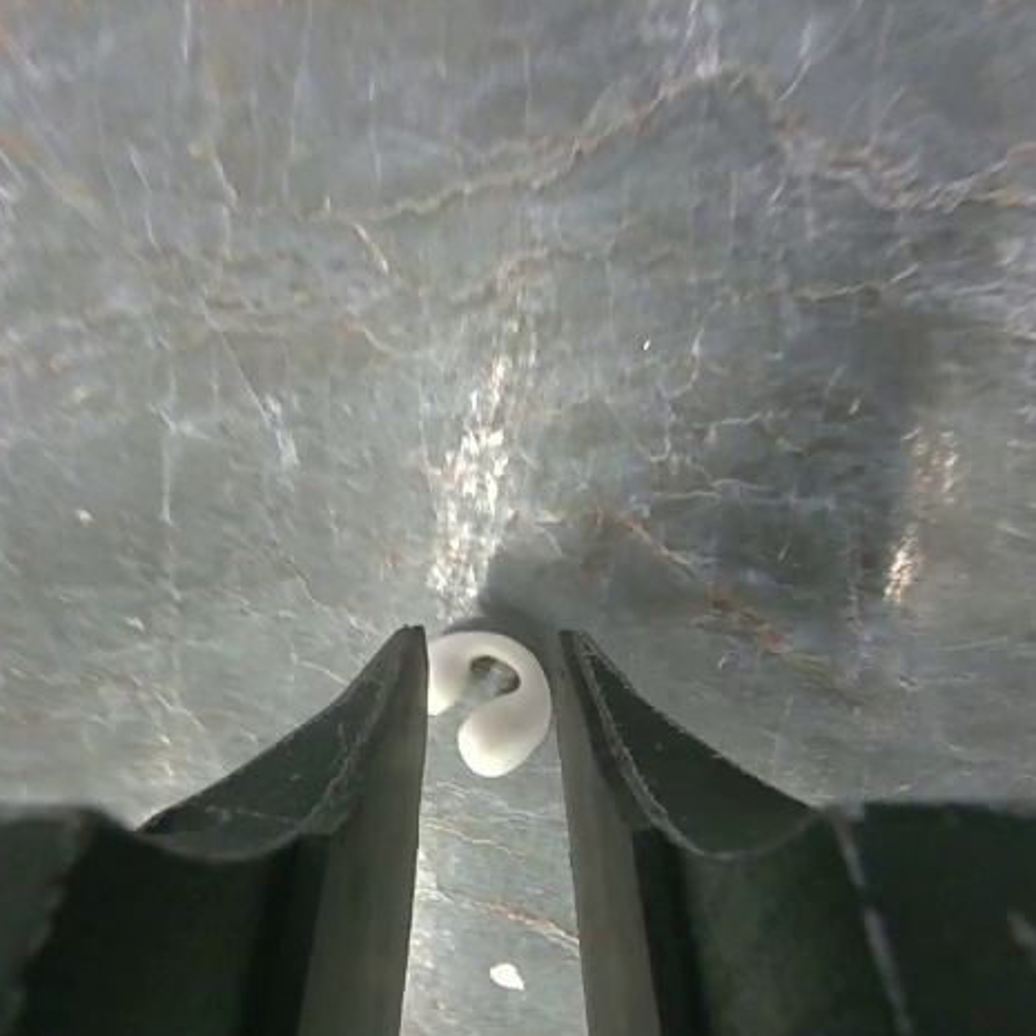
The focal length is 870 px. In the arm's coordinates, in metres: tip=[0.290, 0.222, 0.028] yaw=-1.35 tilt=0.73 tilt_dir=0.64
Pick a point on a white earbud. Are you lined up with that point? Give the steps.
White earbud: at (504, 729)
Going straight down, the gripper lands at: (521, 625)
Gap right in the image ≈ 0.000 m
Gap up in the image ≈ -0.016 m
Image right, in the arm's axes = (cos(yaw), sin(yaw)) = (cos(-1.35), sin(-1.35)) = (0.219, -0.976)
Image up, in the arm's axes = (-sin(yaw), cos(yaw)) = (0.976, 0.219)
Move = gap right · image right + gap up · image up = 0.000 · (0.219, -0.976) + (-0.016) · (0.976, 0.219) = (-0.016, -0.004) m
Goal = tip + move = (0.290, 0.222) + (-0.016, -0.004) = (0.274, 0.218) m
Distance to move = √((-0.016)² + (-0.004)²) = 0.016 m
Lined up (within 0.02 m)? 0.016 < 0.02, so yes
